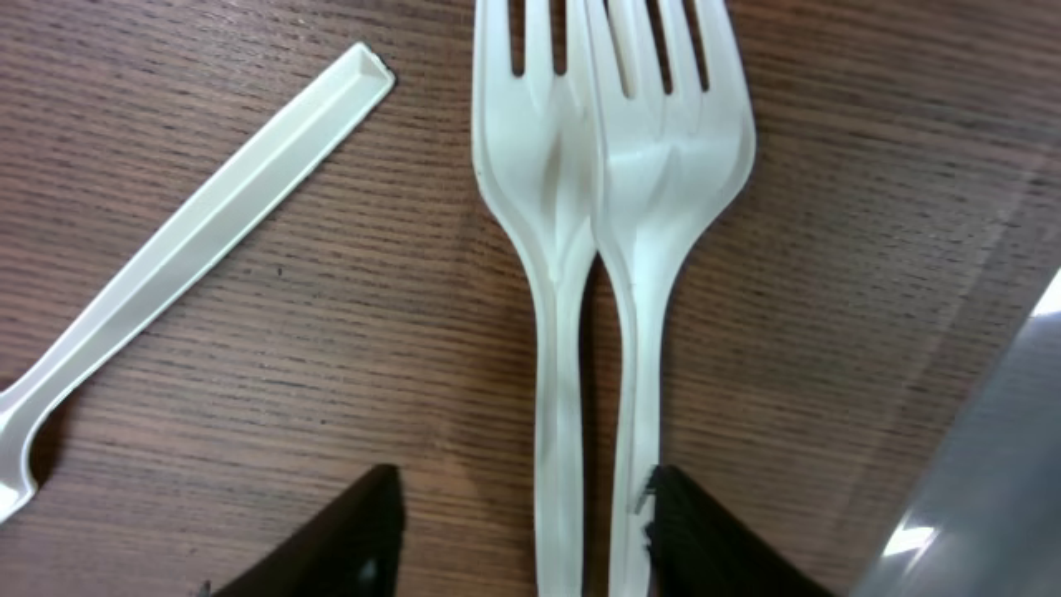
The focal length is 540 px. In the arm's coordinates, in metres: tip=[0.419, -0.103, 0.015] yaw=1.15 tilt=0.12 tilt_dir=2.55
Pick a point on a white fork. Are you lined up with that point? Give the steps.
White fork: pixel (680, 133)
Where the gripper would land: (525, 417)
Offset right in the picture: about 0.027 m
Offset up in the picture: about 0.060 m
Picture right, in the arm's axes = (cos(yaw), sin(yaw)) = (cos(1.15), sin(1.15)) = (0.408, 0.913)
Picture up, in the arm's axes = (-sin(yaw), cos(yaw)) = (-0.913, 0.408)
Move = offset right * picture right + offset up * picture up = 0.027 * (0.408, 0.913) + 0.060 * (-0.913, 0.408) = (-0.044, 0.049) m
Target = tip + move = (0.419, -0.103) + (-0.044, 0.049) = (0.375, -0.054) m
Length of the move = sqrt((-0.044)^2 + 0.049^2) = 0.066 m
Lined up (within 0.02 m)? 0.066 >= 0.02, so no
